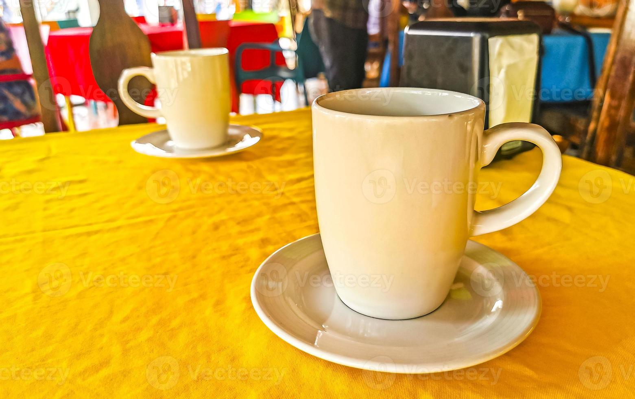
### Depth-wise, the second white cup at pixel (187,95) or the white saucer at pixel (396,343): which comes first? Reply in plain English.
The white saucer is nearer the lens.

### What distance is the white ceramic mug at pixel (409,190) from the camera at in cm? Reply in plain English.
Around 29.5cm.

### Where along the depth axis is pixel (300,224), counting from the camera in cm? Reply in plain English.
Approximately 42.1cm.

### Which is the more faraway one, pixel (550,237) or pixel (633,3)? Reply in plain English.
Pixel (633,3).

